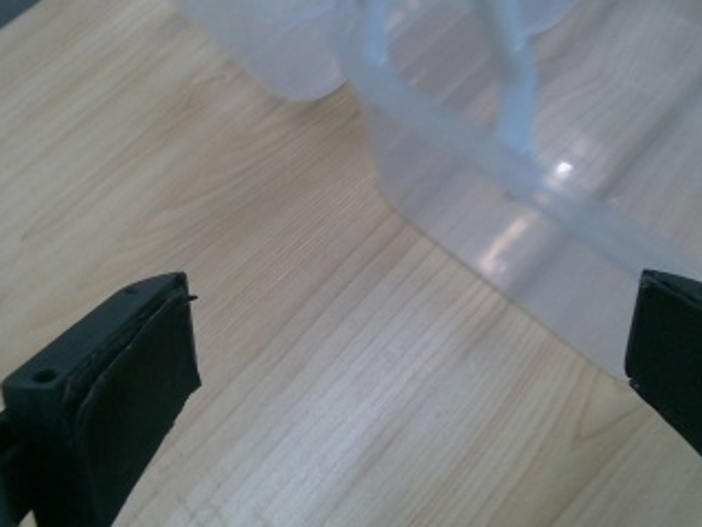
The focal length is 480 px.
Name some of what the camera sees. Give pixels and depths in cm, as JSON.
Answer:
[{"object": "box wall", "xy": [505, 231], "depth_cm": 23.6}]

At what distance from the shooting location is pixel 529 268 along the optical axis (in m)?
0.227

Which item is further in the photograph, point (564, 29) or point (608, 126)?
point (564, 29)

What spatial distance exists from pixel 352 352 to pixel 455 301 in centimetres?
5.5

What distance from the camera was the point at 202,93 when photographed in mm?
303

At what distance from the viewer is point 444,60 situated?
28.8 cm

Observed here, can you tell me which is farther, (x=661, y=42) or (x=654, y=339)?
(x=661, y=42)

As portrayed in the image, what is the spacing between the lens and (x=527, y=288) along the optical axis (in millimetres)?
223

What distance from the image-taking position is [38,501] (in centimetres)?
6.1

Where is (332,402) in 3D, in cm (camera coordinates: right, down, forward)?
(-0.8, 6.4, 21.8)

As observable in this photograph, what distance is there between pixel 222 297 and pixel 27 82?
0.750 feet

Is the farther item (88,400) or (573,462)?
(573,462)

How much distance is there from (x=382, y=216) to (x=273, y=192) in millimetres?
64

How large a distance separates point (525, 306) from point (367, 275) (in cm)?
7.7

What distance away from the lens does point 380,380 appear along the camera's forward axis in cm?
21.8

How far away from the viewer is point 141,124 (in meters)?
0.300

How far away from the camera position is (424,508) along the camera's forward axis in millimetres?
195

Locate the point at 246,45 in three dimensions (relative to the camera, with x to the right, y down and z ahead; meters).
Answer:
(-0.069, -0.145, 0.316)
